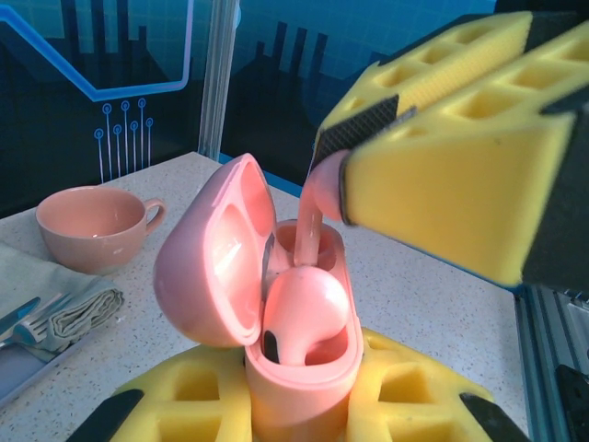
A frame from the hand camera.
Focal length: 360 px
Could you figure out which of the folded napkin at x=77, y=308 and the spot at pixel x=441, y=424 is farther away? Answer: the folded napkin at x=77, y=308
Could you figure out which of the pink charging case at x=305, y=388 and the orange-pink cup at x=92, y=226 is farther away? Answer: the orange-pink cup
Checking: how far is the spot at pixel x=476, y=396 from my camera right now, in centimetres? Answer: 5.9 cm
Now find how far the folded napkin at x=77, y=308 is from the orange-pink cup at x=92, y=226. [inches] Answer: 6.5 in
